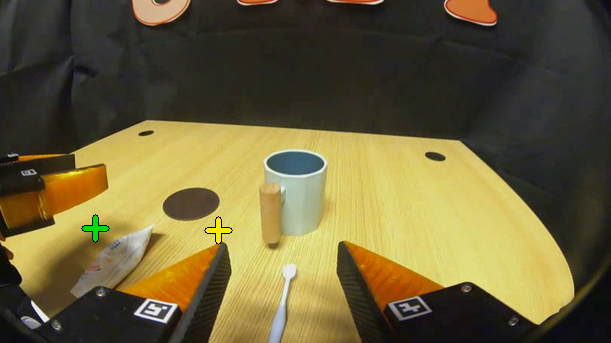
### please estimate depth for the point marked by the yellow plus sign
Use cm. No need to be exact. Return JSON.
{"estimate_cm": 28}

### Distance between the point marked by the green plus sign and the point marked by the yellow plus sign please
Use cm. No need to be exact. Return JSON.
{"estimate_cm": 19}

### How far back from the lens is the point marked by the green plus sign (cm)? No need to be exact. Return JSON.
{"estimate_cm": 24}

